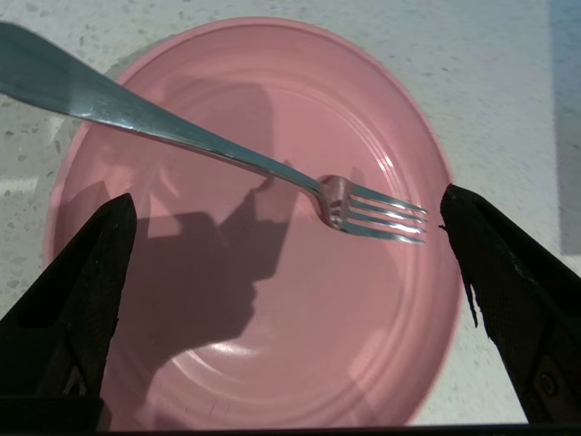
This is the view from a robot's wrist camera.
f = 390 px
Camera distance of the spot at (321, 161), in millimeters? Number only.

193

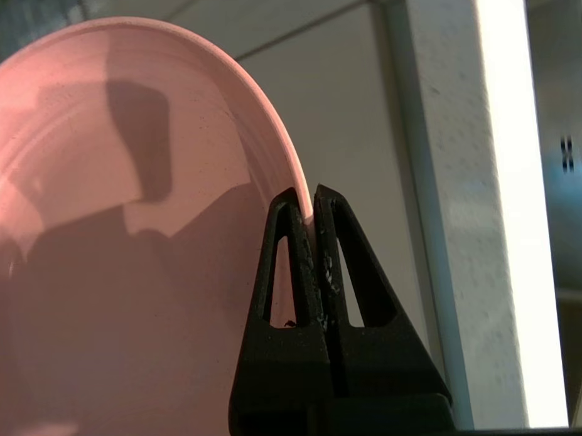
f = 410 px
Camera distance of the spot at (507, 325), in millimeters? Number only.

279

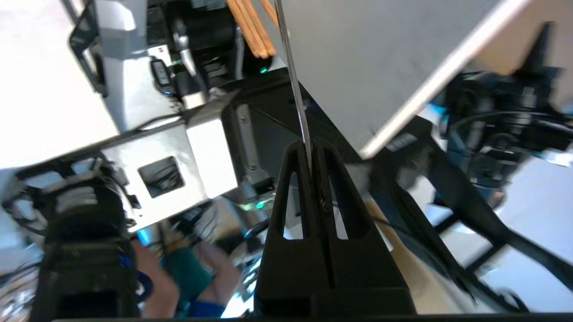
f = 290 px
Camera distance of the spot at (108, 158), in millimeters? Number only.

383

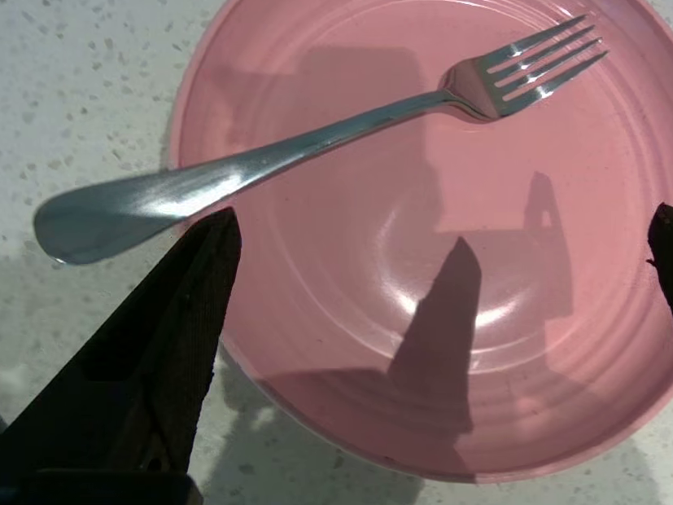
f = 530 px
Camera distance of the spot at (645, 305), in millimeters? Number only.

183

